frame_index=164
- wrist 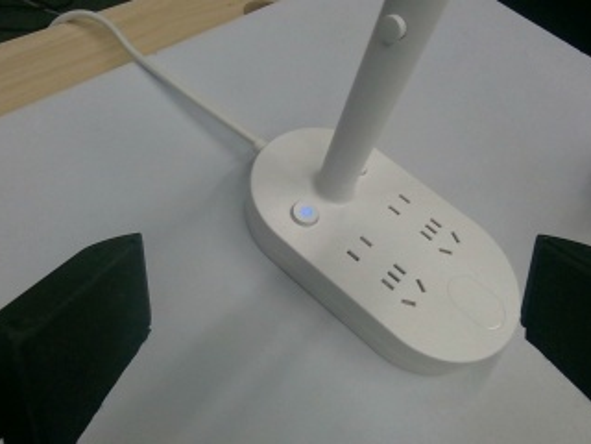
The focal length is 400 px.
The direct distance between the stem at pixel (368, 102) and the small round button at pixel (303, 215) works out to 7.5 cm.
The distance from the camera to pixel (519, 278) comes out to 27.4 cm.
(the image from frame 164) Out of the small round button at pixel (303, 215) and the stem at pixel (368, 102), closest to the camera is the stem.
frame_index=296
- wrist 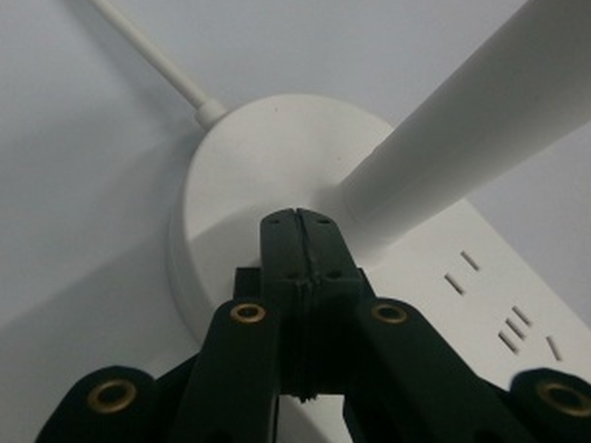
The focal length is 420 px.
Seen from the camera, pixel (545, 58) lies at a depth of 6.7 cm.
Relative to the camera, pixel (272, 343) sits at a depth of 6.4 cm.
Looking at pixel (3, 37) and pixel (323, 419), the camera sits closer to pixel (323, 419).
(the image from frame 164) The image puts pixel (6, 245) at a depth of 22.1 cm.
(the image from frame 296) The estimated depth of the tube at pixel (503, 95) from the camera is 7.4 cm.
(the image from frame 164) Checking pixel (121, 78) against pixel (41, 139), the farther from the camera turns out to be pixel (121, 78).
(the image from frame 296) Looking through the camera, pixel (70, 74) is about 14.2 cm away.
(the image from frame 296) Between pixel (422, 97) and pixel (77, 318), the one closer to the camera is pixel (77, 318).
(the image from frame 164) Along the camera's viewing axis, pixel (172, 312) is 21.9 cm out.
